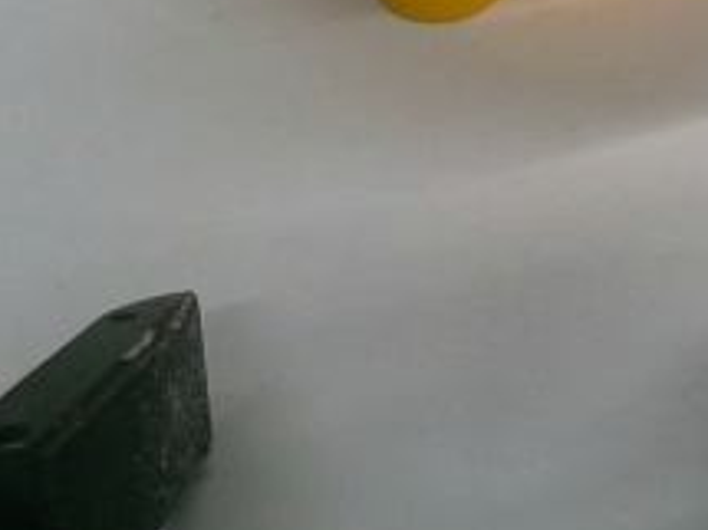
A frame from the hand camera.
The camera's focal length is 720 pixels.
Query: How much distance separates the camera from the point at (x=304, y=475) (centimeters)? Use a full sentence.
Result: Looking through the camera, the point at (x=304, y=475) is about 9.9 centimeters away.
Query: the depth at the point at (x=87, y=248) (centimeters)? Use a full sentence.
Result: Along the camera's viewing axis, the point at (x=87, y=248) is 12.2 centimeters out.
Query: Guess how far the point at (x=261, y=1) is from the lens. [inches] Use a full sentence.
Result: In camera coordinates, the point at (x=261, y=1) has a depth of 5.8 inches.
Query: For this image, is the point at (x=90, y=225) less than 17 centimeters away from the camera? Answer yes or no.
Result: yes
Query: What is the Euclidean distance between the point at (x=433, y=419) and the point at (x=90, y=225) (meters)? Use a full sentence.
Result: The Euclidean distance from the point at (x=433, y=419) to the point at (x=90, y=225) measures 0.066 meters.
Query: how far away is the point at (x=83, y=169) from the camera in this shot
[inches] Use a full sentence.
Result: Seen from the camera, the point at (x=83, y=169) lies at a depth of 5.1 inches.
